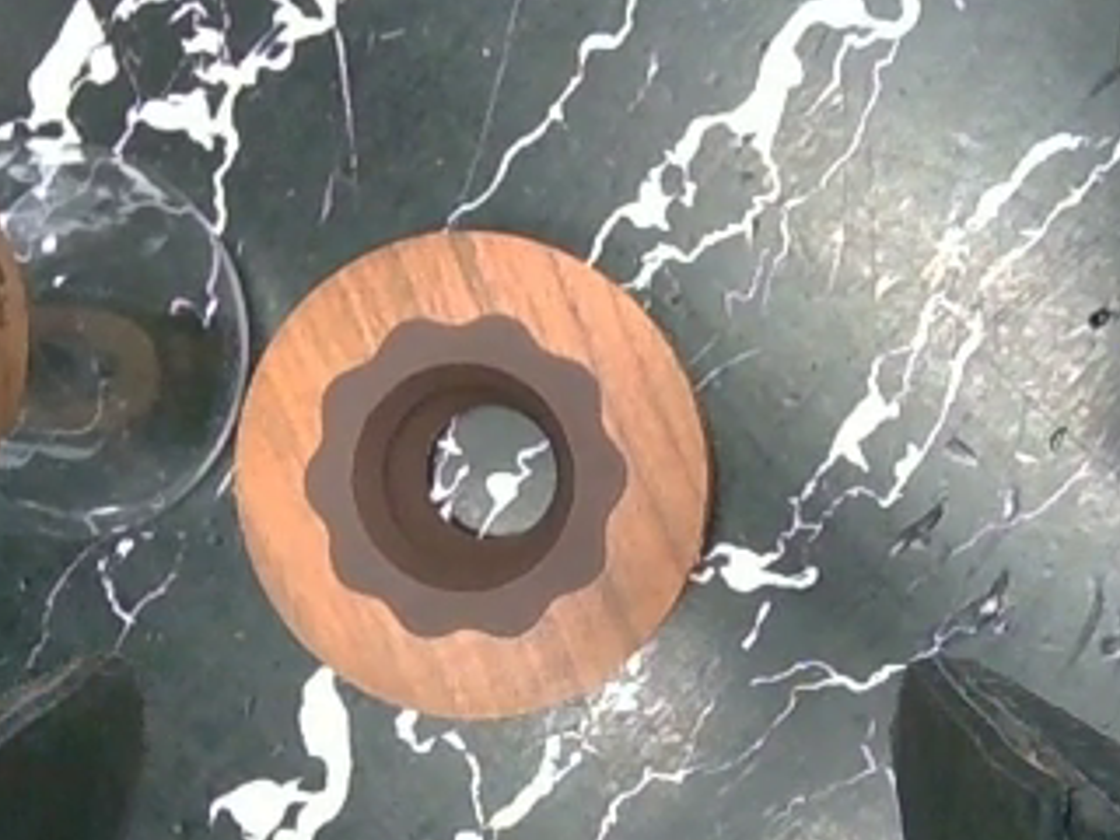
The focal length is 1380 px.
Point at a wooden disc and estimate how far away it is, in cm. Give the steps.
Location: (453, 320)
Endpoints: (474, 232), (474, 715)
Apparent size = 715 − 232 = 483 px
Real size ≈ 9.8 cm
Depth = focal length × real size / apparent size = 1380 × 9.8 / 483 = 28.0 cm
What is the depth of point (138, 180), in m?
0.315
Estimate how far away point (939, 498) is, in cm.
29.1
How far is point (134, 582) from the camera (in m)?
0.326
